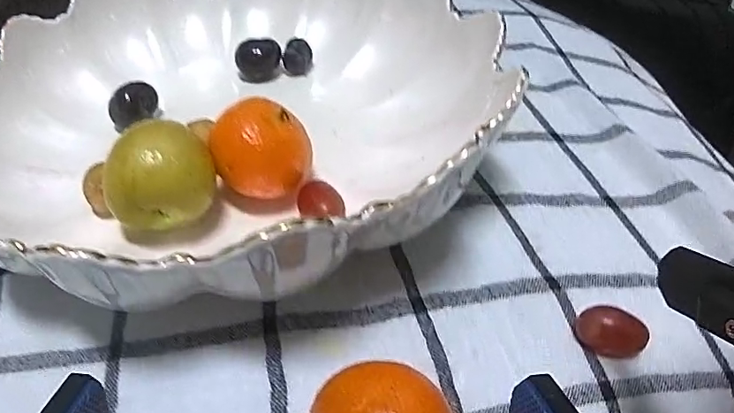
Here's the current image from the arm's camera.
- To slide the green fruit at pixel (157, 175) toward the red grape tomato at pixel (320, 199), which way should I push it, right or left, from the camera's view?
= right
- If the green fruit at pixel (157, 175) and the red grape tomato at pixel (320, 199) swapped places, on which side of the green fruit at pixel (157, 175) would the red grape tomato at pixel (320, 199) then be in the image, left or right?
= left
